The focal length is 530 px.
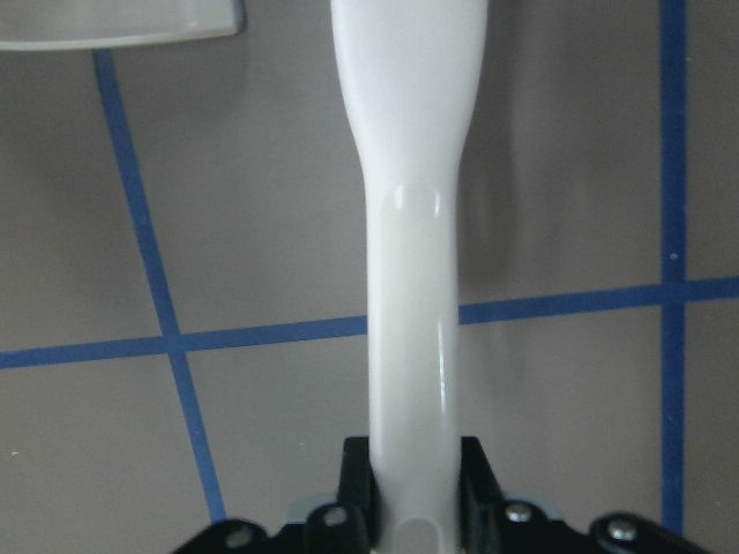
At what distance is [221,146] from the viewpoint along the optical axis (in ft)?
0.80

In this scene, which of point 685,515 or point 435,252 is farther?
point 685,515

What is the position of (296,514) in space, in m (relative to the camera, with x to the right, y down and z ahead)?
(-0.042, 0.127, 0.281)

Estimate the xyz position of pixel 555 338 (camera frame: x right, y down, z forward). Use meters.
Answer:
(0.083, 0.030, 0.246)

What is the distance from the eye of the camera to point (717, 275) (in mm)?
229

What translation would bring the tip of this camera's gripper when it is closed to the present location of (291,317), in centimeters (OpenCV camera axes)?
(-5.2, -3.8, 10.2)

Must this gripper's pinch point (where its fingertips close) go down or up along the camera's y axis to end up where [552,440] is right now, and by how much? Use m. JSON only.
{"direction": "down", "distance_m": 0.021}

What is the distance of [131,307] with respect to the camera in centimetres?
27.2

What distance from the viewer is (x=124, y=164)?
0.25 metres

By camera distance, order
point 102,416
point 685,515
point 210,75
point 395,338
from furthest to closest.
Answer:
point 102,416 > point 685,515 > point 210,75 > point 395,338

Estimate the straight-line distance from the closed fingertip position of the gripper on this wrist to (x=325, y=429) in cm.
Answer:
12.3

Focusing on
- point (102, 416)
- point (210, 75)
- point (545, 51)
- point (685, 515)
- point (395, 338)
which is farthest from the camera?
point (102, 416)

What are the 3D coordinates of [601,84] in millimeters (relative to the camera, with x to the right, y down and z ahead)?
(91, -76, 216)

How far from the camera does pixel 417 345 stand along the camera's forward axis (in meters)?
0.14

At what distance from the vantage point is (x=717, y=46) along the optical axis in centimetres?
20.6

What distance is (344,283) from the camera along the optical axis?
253 millimetres

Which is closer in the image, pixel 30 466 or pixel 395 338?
pixel 395 338

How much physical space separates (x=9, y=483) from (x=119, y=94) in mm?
240

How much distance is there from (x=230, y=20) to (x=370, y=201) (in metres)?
0.13

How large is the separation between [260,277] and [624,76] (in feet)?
0.59

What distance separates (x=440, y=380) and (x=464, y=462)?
2.4 cm

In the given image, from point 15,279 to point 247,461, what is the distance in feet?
0.51

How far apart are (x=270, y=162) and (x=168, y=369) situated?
12.3 centimetres

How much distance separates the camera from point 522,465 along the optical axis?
0.872ft

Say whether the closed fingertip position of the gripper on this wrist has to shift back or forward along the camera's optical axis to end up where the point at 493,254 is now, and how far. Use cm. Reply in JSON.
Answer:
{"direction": "forward", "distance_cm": 8.1}

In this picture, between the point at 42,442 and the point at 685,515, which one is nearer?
the point at 685,515

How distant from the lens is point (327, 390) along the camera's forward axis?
269 mm
